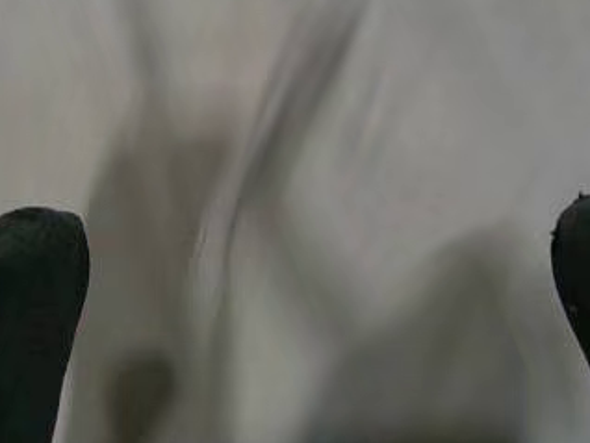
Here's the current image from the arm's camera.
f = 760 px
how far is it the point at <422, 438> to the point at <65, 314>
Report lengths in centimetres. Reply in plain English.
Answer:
9.0 centimetres
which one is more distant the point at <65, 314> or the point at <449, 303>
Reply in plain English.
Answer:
It's the point at <449, 303>.
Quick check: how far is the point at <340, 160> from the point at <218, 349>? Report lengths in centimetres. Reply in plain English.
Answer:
The distance is about 4.8 centimetres.
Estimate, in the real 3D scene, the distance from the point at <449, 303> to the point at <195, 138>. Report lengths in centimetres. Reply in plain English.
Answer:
It's about 6.6 centimetres.
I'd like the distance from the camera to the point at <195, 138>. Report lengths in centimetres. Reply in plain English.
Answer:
Somewhere near 15.1 centimetres.
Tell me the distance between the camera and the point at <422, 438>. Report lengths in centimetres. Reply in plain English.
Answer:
That's 15.9 centimetres.
